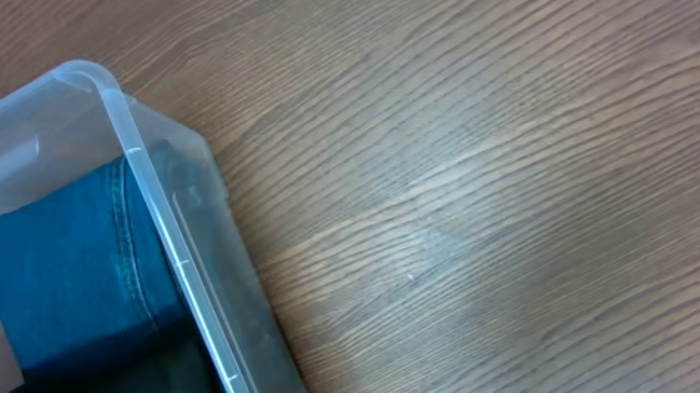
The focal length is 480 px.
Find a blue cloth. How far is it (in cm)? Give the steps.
Pixel: (83, 287)
Edges: (45, 197), (114, 359)
Apparent size = sqrt((114 - 45)**2 + (359 - 197)**2) = 176 px
True size ~ 14.4 cm
Distance from the camera = focal length * true size / apparent size = 480 * 14.4 / 176 = 39.3 cm
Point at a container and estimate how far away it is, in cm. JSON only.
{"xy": [67, 121], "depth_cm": 35.5}
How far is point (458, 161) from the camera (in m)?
0.41
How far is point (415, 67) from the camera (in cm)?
41.5
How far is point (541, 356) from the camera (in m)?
0.41
